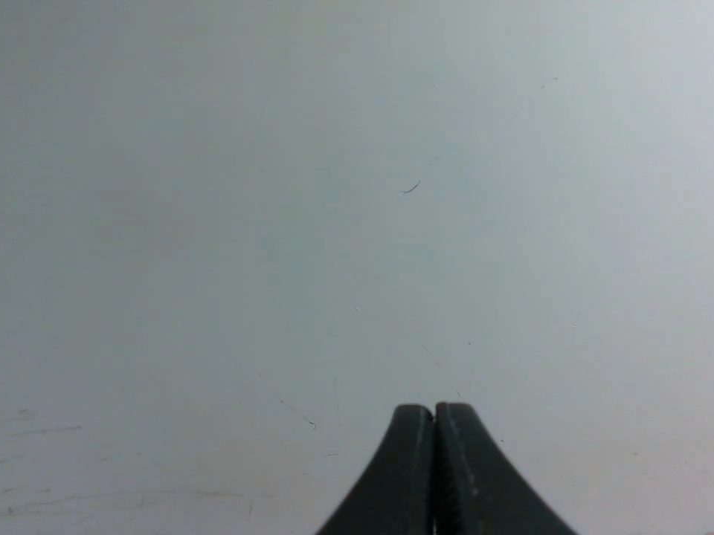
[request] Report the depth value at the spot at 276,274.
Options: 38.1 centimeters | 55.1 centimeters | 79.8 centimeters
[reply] 79.8 centimeters
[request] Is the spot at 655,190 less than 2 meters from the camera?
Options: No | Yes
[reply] Yes
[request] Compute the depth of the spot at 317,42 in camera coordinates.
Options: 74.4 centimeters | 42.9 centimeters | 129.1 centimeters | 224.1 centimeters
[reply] 74.4 centimeters
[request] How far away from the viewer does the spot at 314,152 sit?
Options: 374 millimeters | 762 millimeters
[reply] 762 millimeters
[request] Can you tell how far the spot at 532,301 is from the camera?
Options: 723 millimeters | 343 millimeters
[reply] 723 millimeters
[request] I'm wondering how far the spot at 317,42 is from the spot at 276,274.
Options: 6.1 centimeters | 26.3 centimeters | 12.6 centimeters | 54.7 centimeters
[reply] 26.3 centimeters
